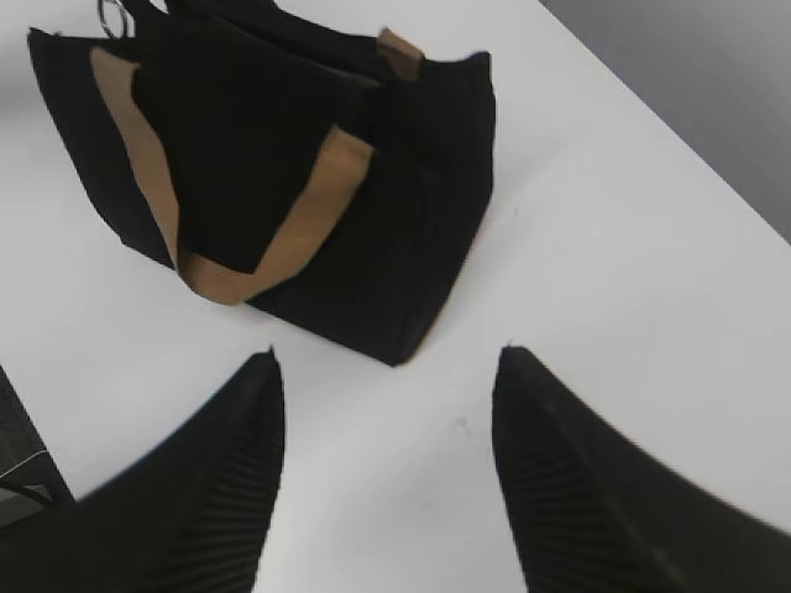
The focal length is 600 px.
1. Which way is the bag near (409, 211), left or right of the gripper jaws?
right
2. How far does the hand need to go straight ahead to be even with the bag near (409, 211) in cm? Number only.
22.8
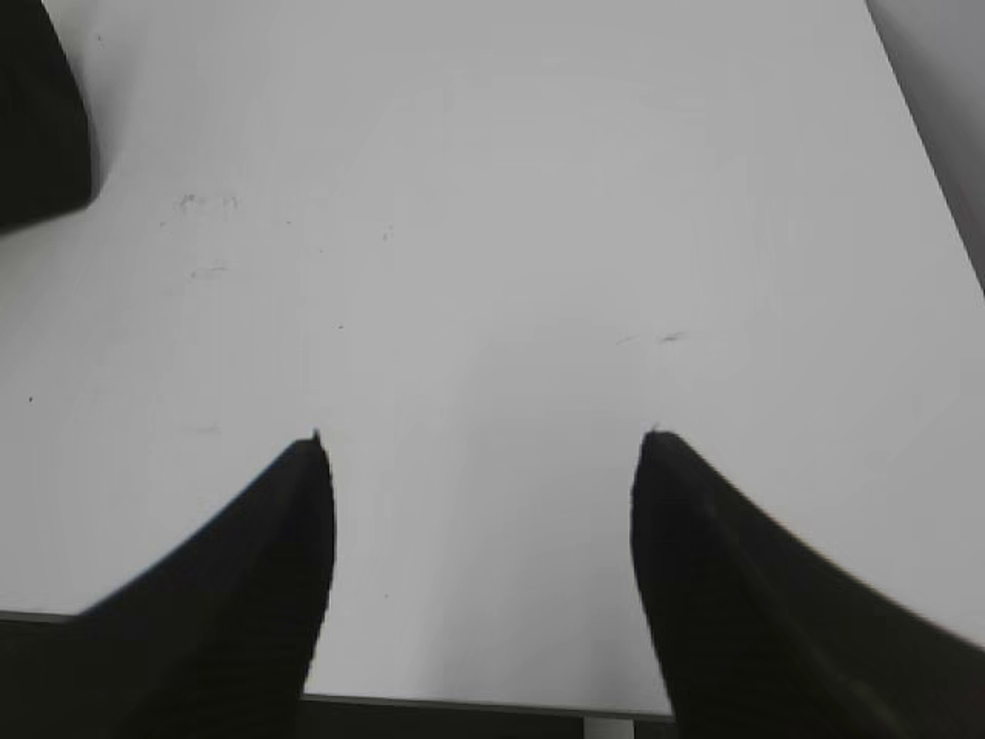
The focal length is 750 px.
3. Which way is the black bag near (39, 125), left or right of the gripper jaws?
left
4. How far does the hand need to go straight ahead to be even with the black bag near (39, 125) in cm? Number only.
31.3
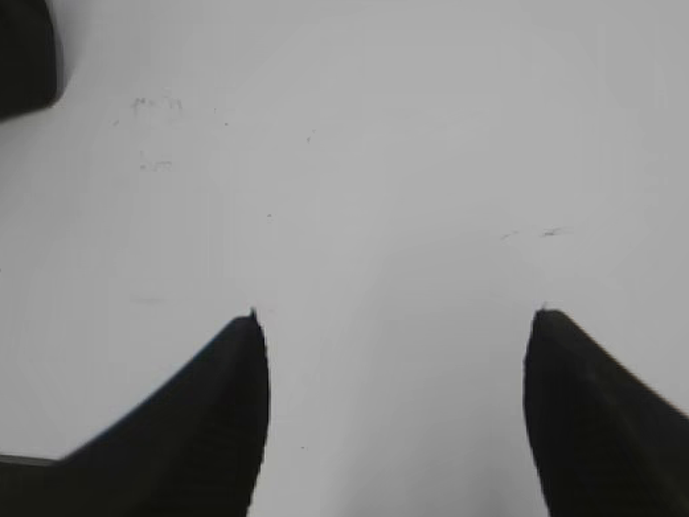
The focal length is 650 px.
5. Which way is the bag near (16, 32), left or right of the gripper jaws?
left
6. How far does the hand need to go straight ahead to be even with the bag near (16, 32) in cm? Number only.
31.7
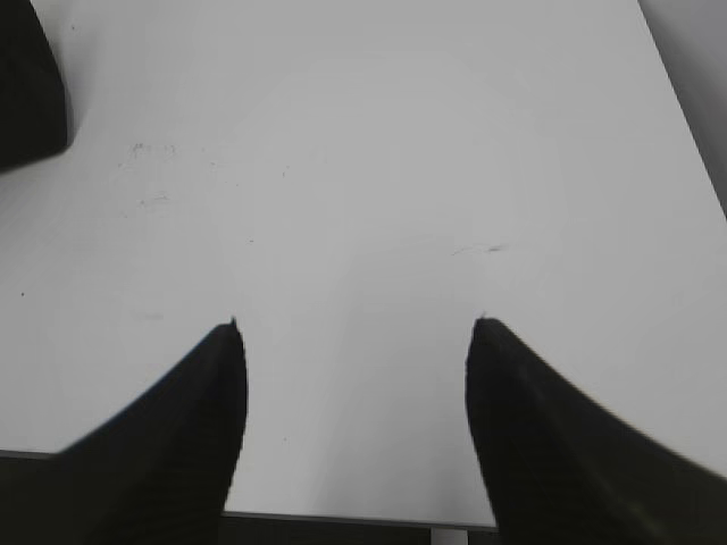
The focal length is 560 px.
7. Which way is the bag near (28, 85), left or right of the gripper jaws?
left
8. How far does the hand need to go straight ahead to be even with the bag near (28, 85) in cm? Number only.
31.4
